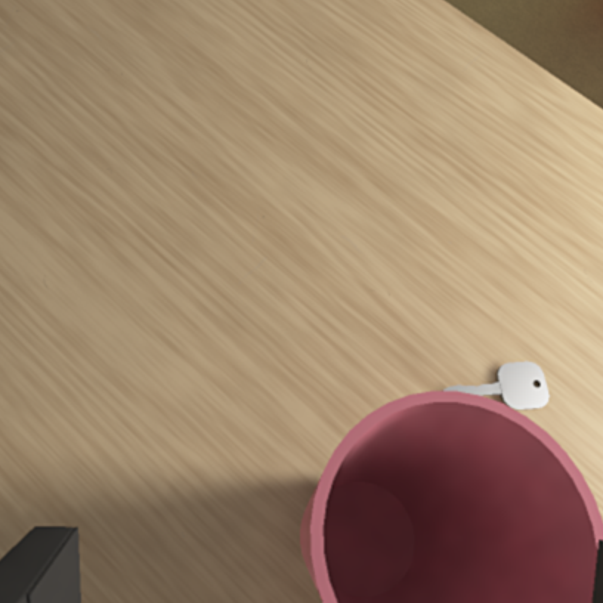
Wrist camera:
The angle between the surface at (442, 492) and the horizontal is 84 degrees.
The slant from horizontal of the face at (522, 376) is 0 degrees.
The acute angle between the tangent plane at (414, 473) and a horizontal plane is 84 degrees.
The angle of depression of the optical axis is 66 degrees.
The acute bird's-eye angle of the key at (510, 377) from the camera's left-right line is 7 degrees.
